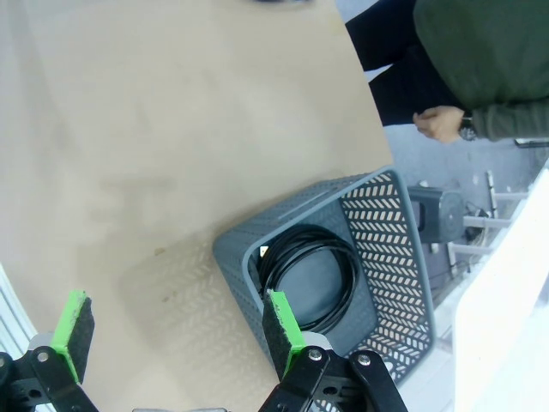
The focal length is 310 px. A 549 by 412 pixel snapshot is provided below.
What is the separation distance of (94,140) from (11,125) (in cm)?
12.6

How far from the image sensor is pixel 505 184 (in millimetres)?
1742

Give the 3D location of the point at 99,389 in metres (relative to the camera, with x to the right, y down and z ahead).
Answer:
(-0.248, 0.252, 0.358)

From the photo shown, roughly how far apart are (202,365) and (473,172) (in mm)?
1955

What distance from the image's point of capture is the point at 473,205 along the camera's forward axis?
5.497 ft

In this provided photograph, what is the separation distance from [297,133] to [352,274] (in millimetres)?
205

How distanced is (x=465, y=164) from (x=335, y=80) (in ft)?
5.669

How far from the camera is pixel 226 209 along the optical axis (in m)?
0.367

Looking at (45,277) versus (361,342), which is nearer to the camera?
(45,277)

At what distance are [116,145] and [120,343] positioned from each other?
26.0 centimetres

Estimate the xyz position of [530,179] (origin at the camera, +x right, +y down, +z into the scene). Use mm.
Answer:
(2007, -276, 1798)

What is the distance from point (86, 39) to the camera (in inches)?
12.89

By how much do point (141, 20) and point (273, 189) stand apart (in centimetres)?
31.3

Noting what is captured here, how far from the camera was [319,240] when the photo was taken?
38.4 centimetres

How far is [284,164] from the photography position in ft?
1.209

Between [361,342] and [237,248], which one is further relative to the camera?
[361,342]

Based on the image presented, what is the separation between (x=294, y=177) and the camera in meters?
0.369

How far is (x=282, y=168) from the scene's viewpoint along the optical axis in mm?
368

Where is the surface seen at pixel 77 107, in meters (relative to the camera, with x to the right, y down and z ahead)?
(-0.249, -0.140, 0.337)

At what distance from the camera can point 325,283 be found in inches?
16.56
